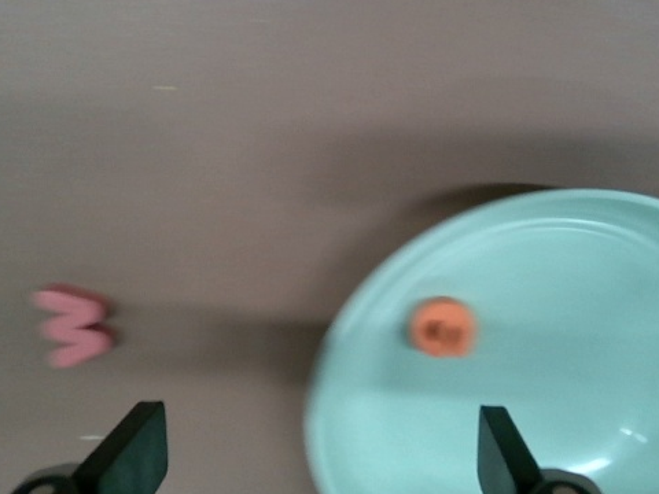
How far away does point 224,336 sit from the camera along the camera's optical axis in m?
0.23

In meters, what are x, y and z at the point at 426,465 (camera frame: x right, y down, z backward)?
(0.045, 0.101, -0.246)

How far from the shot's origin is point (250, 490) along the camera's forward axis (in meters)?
0.26

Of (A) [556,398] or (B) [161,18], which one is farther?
(A) [556,398]

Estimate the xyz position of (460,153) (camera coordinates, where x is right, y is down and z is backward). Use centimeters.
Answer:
(5.2, -3.7, -20.5)

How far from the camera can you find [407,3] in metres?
0.19

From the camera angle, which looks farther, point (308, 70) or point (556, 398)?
point (556, 398)

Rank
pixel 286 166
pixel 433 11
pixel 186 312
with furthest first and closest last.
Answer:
pixel 186 312 > pixel 286 166 > pixel 433 11

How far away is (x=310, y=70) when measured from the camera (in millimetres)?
197

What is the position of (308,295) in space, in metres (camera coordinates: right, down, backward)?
(-0.009, 0.020, -0.227)

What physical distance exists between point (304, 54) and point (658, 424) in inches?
8.89

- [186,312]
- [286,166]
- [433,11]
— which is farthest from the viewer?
[186,312]

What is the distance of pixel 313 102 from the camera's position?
7.90 inches

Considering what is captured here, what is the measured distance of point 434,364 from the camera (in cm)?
22.8

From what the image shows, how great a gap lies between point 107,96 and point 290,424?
160mm

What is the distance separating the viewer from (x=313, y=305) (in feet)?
0.75

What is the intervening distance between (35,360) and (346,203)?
0.505 ft

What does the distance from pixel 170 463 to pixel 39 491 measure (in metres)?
0.16

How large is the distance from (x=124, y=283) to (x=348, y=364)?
9.9cm

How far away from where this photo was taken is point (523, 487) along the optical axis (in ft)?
0.37

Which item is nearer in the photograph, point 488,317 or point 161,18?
point 161,18

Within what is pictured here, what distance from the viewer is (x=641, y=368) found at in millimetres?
228

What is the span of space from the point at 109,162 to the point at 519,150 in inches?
6.35
